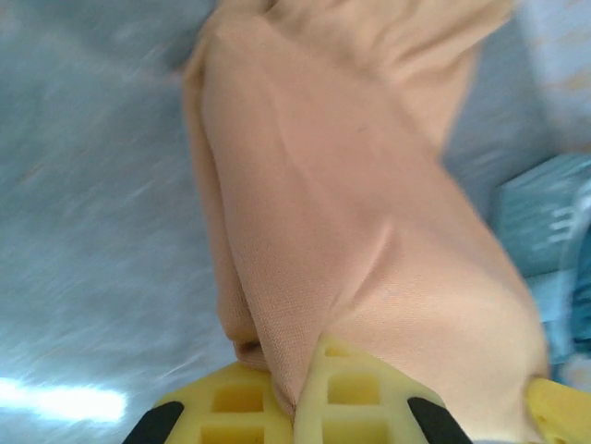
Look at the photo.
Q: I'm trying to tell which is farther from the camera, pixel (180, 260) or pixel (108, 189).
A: Pixel (180, 260) is the more distant one.
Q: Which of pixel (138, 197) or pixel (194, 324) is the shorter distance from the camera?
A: It looks like pixel (138, 197) is nearer.
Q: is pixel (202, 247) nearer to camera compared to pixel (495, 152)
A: Yes
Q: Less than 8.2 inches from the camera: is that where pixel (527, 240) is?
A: No
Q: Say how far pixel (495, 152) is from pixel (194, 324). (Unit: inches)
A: About 14.4 inches.
